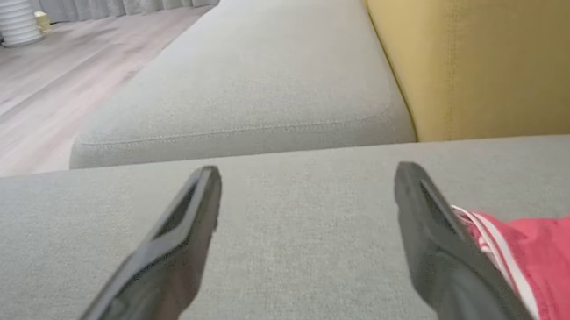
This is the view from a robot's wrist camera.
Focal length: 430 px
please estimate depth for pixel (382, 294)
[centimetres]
Roughly 28.5 centimetres from the viewpoint.
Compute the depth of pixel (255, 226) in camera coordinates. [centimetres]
About 36.3 centimetres.
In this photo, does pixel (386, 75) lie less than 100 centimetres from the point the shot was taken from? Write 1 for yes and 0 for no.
1
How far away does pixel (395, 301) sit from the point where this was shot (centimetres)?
Looks like 27.8 centimetres.
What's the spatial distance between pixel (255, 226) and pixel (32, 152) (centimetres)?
It comes to 145.2 centimetres.
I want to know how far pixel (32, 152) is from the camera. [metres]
The camera is 1.533 metres from pixel (32, 152).
